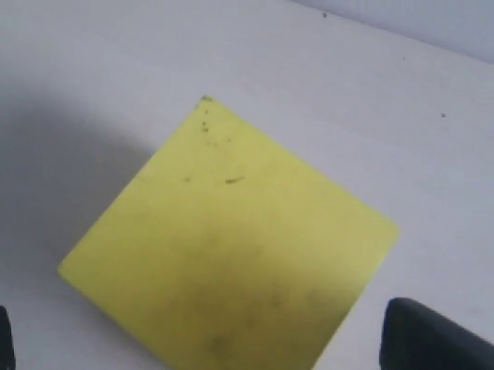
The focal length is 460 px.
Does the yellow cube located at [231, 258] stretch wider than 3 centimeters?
Yep.

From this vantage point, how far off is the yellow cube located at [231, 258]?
10.7 centimeters.

